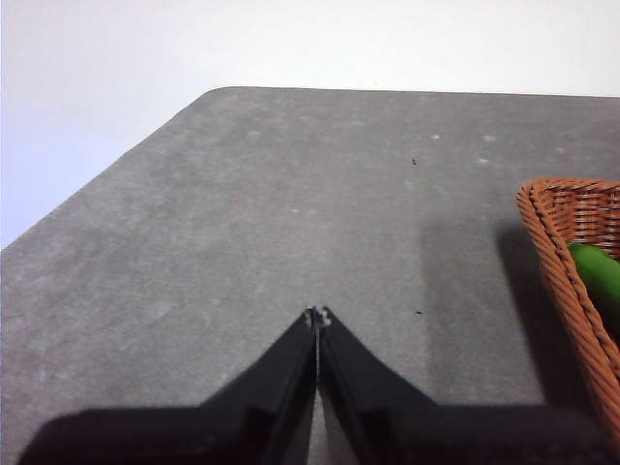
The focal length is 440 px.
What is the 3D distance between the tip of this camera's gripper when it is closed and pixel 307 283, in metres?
0.19

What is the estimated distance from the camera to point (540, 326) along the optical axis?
286mm

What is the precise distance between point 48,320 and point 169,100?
549 mm

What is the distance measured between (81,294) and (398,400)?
0.976ft

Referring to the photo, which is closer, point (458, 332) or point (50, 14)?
point (458, 332)

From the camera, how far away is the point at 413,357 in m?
0.27

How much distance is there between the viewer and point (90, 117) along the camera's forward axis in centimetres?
81.0

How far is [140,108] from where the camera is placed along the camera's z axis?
2.547ft

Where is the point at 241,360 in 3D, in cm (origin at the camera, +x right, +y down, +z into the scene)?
(-4.5, 7.7, 26.4)

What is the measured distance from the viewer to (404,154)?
1.690ft

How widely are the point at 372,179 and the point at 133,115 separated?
20.76 inches

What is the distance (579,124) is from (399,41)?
28.2cm

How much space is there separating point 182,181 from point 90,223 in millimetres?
102

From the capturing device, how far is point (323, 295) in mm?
312

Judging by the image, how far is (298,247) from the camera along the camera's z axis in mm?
362

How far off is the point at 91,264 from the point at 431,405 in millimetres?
329

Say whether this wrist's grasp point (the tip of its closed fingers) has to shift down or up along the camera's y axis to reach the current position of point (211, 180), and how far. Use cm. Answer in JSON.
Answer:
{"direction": "up", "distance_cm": 8.2}

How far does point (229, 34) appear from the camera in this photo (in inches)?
27.63

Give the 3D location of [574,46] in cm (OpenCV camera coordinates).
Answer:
(38.3, -27.9, 65.6)

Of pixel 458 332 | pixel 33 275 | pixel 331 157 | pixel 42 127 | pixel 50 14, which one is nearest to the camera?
pixel 458 332

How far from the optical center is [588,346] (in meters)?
0.20

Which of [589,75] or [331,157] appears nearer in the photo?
[331,157]

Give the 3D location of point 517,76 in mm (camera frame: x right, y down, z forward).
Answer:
(310, -243, 685)

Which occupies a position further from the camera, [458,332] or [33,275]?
[33,275]

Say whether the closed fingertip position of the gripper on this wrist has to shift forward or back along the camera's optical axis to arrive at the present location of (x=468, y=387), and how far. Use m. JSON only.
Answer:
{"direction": "forward", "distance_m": 0.116}

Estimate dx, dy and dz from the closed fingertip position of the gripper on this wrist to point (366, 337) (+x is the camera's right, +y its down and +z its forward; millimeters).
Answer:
(31, 40, 147)

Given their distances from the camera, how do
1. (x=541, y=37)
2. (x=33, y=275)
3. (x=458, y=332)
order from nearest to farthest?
(x=458, y=332) < (x=33, y=275) < (x=541, y=37)
